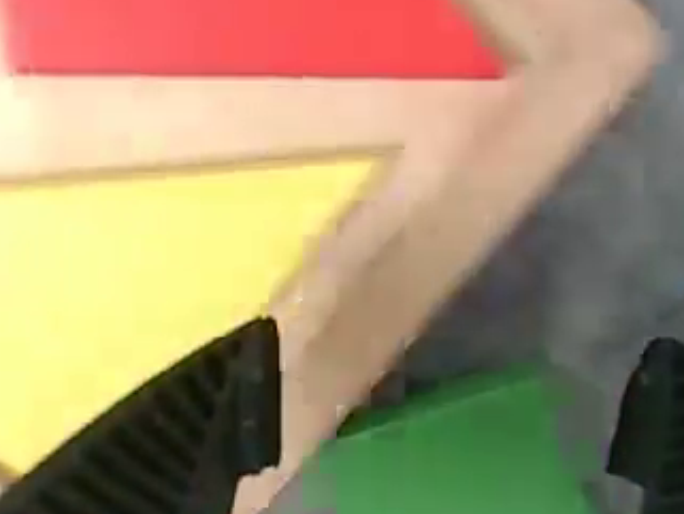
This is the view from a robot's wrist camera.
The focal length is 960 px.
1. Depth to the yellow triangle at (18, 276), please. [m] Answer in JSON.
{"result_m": 0.144}
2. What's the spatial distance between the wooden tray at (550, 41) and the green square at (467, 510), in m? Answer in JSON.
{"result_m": 0.071}
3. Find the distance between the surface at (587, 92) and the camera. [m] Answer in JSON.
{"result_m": 0.134}
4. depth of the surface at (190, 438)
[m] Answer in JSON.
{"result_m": 0.107}
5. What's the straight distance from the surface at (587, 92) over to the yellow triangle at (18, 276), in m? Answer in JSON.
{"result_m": 0.087}
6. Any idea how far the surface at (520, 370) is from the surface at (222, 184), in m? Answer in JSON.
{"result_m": 0.054}
